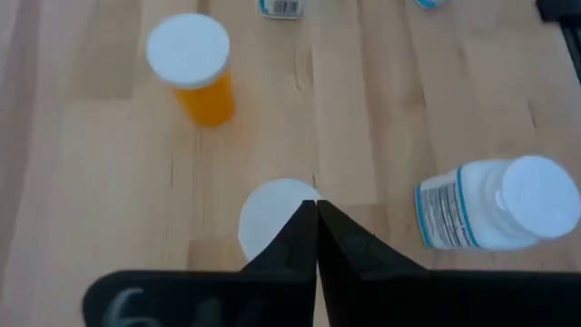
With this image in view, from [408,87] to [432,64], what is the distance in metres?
0.035

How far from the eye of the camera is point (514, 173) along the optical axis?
5.64 inches

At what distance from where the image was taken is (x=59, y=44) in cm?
22.5

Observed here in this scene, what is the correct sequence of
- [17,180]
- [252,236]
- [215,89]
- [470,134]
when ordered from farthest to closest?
[470,134]
[17,180]
[215,89]
[252,236]

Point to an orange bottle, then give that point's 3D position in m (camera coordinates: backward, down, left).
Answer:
(196, 77), at (-0.156, -0.047, 0.051)

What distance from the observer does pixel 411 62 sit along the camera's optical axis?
0.825ft

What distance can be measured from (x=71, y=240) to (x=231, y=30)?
0.194 meters

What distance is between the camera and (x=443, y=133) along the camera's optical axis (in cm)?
23.5

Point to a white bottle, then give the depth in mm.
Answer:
(495, 204), 145 mm

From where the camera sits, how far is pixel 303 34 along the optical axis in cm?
24.8

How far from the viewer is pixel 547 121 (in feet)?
0.815

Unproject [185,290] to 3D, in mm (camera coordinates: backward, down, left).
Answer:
(-33, 14, 12)

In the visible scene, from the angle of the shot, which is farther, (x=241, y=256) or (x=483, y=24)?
(x=483, y=24)

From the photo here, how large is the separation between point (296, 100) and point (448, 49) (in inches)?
5.83

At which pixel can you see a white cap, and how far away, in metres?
[271,222], 0.138 metres

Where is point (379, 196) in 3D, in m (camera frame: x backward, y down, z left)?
(-0.216, 0.022, -0.064)

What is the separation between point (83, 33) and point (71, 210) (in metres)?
0.141

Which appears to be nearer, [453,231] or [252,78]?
[453,231]

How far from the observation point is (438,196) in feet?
0.621

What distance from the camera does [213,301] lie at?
0.111ft
